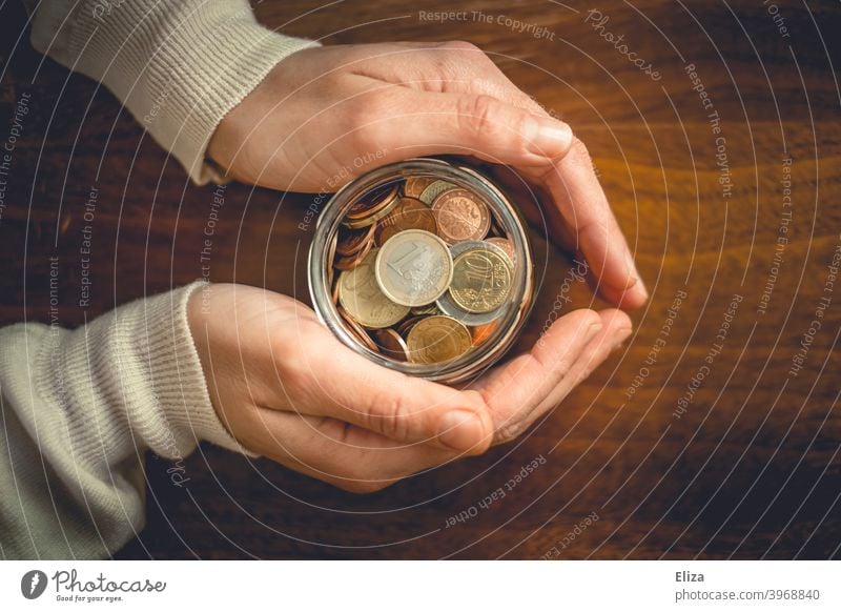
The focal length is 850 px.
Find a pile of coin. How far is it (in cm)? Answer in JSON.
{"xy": [421, 270], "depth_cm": 25.5}
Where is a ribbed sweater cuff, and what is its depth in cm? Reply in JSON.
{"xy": [179, 373], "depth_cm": 25.9}
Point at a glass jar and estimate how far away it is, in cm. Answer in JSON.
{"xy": [380, 212], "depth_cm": 25.7}
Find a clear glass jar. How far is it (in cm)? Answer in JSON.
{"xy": [501, 221], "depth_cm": 25.9}
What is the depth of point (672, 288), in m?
0.26
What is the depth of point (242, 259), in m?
0.27
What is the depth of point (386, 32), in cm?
26.8
